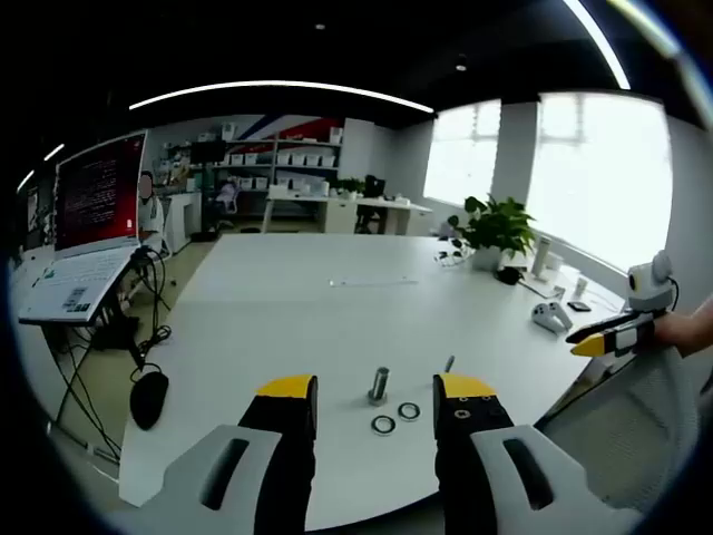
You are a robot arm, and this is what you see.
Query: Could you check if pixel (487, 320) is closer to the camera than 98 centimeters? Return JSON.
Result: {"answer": true}
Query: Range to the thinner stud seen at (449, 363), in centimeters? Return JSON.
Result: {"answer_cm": 36.3}
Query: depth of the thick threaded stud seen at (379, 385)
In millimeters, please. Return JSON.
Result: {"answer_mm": 313}
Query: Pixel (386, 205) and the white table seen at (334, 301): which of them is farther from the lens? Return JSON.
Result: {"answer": "pixel (386, 205)"}
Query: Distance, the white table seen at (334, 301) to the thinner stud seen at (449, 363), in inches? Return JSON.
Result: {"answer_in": 13.4}
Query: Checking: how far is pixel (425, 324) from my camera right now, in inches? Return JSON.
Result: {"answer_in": 21.8}
